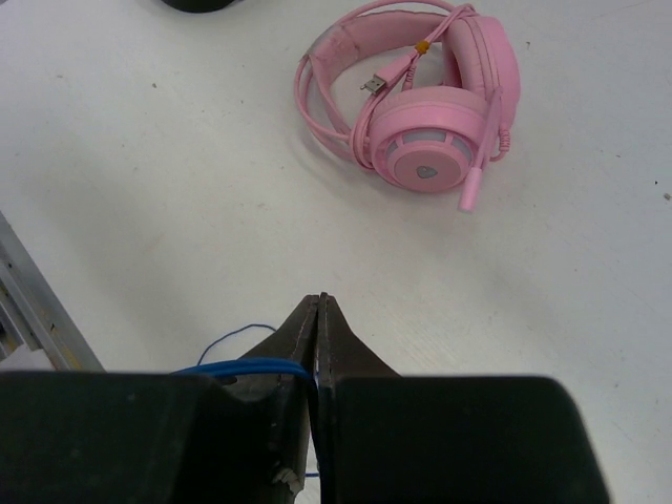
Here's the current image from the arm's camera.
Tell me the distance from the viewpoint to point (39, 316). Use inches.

15.4 in

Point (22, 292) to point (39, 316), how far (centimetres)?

3.4 cm

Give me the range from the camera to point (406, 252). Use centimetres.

37.5 cm

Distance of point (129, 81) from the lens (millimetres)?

460 mm

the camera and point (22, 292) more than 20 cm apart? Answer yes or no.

yes

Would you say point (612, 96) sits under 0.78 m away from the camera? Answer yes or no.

yes

